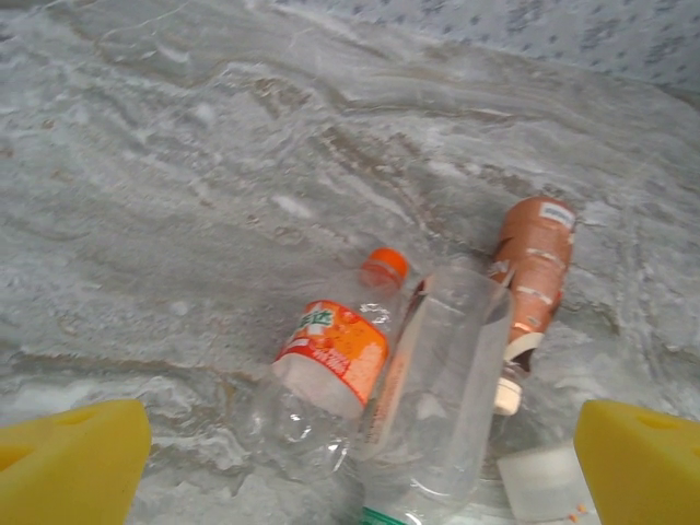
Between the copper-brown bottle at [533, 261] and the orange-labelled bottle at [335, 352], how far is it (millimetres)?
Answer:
162
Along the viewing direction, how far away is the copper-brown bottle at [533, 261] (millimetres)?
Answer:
305
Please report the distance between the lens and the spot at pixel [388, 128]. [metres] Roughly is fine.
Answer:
0.41
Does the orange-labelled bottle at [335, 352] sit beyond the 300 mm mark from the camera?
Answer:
No
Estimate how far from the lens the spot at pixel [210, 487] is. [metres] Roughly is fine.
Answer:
0.24
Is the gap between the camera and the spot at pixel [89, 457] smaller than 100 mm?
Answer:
Yes
